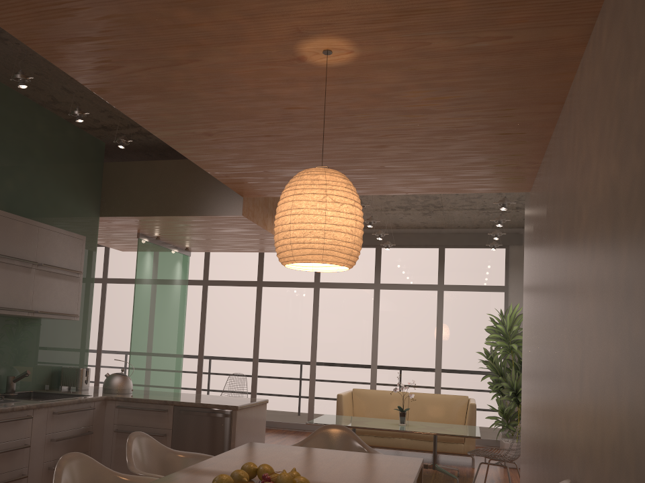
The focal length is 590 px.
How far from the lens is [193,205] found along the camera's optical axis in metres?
5.84

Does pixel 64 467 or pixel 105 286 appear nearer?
pixel 64 467

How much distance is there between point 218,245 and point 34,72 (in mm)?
3241

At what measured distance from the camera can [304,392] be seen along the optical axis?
9673 mm

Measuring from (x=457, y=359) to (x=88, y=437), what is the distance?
6.07 metres

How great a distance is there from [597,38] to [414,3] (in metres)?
0.76

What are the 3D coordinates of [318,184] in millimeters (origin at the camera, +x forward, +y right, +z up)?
(2604, -19, 243)

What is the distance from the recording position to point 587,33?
2.66 meters

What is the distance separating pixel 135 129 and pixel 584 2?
438 cm

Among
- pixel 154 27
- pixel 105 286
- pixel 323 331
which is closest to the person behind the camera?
pixel 154 27

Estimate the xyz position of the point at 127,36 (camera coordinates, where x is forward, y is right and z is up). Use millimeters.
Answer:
(2837, -906, 948)

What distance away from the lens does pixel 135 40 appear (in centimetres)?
287

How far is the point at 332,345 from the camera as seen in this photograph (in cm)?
971

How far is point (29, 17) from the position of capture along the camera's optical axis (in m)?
2.70

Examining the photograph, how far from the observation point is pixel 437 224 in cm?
934

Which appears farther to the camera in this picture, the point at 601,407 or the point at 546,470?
the point at 546,470

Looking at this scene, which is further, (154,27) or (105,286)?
(105,286)

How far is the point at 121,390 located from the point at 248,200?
2.16 m

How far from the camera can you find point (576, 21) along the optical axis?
101 inches

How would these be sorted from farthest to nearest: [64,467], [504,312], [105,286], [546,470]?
[105,286] > [504,312] > [546,470] > [64,467]

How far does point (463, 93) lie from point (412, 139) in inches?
28.9

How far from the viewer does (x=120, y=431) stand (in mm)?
4777

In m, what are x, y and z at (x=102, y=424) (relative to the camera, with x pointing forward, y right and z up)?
(4.85, -1.86, -1.54)
